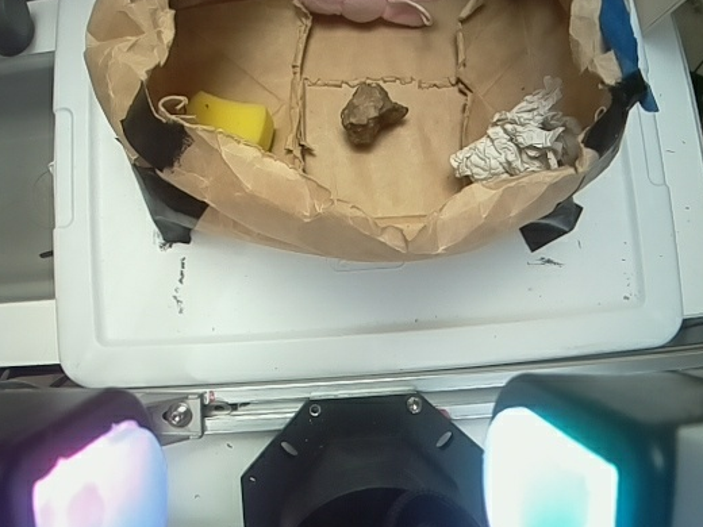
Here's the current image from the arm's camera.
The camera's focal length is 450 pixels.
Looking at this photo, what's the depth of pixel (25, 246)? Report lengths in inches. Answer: 13.7 in.
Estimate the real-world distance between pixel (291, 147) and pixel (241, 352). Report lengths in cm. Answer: 13.2 cm.
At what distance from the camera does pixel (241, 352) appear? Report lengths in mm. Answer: 278 mm.
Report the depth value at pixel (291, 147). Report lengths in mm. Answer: 274 mm.
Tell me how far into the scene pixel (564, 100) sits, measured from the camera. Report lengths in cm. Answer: 25.3 cm.
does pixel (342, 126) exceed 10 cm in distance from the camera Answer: Yes.
